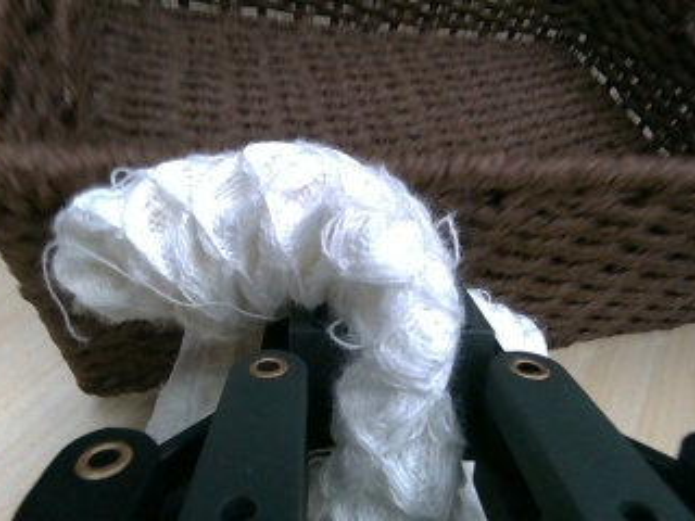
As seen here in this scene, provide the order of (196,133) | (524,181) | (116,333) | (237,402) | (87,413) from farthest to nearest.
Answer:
1. (196,133)
2. (87,413)
3. (116,333)
4. (524,181)
5. (237,402)

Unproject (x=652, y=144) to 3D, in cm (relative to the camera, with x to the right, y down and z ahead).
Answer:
(21.6, -8.3, 34.1)

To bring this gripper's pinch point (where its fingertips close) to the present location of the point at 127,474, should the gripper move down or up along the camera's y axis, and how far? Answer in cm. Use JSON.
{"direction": "down", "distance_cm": 1.7}

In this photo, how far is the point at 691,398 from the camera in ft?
0.773

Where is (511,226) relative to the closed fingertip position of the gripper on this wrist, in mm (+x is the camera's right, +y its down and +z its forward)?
(41, -17, 19)

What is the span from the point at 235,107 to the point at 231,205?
227 millimetres

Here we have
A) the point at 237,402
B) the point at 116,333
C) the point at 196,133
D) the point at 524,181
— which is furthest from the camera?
the point at 196,133

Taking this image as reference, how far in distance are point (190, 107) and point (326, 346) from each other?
0.768 ft

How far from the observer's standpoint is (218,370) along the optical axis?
0.316 feet

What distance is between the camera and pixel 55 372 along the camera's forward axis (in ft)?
0.582

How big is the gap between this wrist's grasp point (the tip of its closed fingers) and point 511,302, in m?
0.085

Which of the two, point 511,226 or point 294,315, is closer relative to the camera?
point 294,315

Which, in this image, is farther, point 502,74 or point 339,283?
point 502,74

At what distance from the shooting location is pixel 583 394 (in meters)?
0.066

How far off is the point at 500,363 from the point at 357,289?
1.00 inches

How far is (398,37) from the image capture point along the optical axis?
1.162ft

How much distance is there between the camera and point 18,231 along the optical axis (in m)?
0.081

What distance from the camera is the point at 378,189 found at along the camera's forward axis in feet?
0.228

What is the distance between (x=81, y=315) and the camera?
127 mm

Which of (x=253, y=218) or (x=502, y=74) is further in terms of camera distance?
(x=502, y=74)

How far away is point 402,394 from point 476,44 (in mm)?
365

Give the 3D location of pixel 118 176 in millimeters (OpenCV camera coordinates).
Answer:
(-34, -13, 69)

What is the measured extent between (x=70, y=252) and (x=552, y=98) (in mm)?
356

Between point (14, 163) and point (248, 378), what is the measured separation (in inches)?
2.20

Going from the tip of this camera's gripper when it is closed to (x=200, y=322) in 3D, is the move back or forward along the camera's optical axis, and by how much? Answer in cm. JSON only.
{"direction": "back", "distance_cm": 3.2}

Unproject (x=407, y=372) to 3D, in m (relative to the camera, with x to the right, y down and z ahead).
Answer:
(0.009, 0.016, 0.068)

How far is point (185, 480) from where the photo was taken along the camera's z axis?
0.206ft
